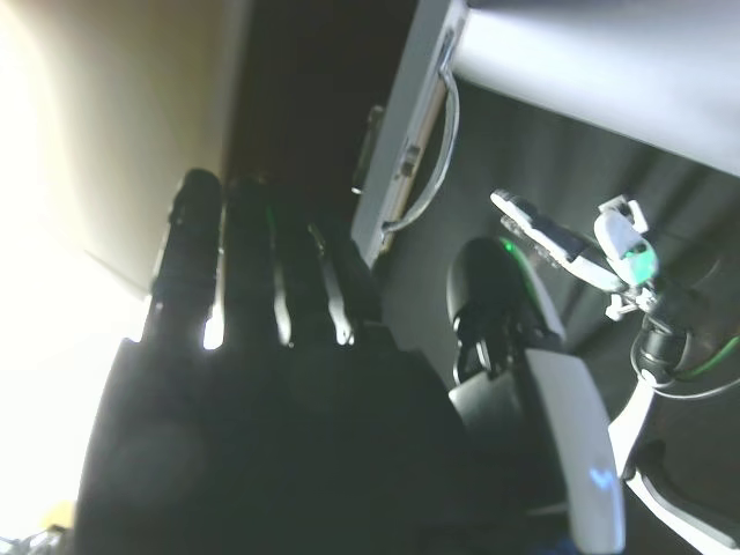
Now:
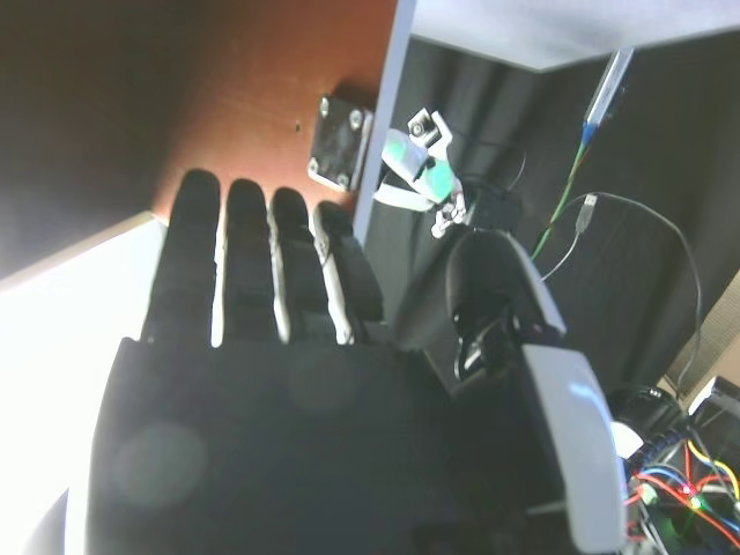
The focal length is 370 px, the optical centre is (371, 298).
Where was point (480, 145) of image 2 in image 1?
[667, 236]
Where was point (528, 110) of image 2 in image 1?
[730, 212]
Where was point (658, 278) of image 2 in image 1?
out of view
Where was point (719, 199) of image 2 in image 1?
out of view
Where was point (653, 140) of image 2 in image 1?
out of view
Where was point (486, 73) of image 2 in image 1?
[688, 168]
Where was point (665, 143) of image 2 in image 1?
out of view
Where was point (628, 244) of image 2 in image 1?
out of view
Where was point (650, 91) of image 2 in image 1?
out of view
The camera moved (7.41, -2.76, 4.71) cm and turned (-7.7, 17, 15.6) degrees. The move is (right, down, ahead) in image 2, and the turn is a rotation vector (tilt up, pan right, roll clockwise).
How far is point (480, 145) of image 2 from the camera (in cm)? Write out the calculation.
In image 1: (667, 236)
Lens distortion: too large to triangulate
Depth ~ 87.9 cm
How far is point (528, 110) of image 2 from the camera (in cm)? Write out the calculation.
In image 1: (730, 212)
Lens distortion: too large to triangulate
Depth ~ 83.2 cm
